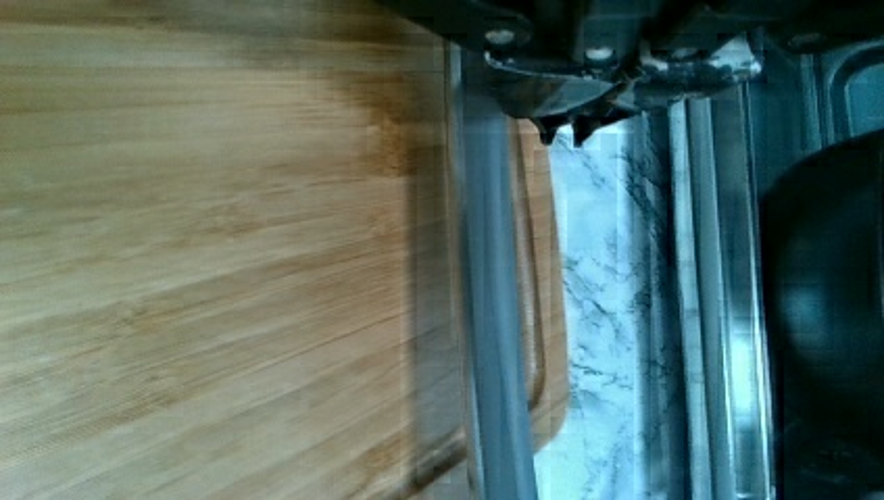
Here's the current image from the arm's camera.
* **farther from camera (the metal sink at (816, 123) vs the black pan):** the metal sink
